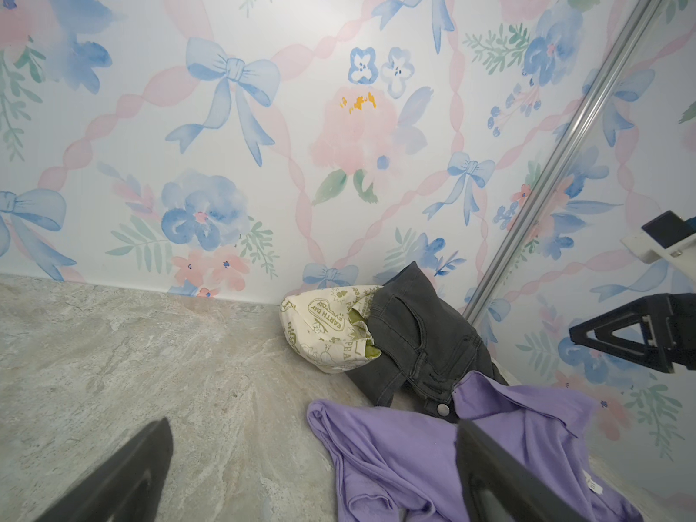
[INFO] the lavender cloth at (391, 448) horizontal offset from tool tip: 10 centimeters to the right
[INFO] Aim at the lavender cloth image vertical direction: down
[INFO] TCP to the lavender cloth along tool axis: 16 centimeters
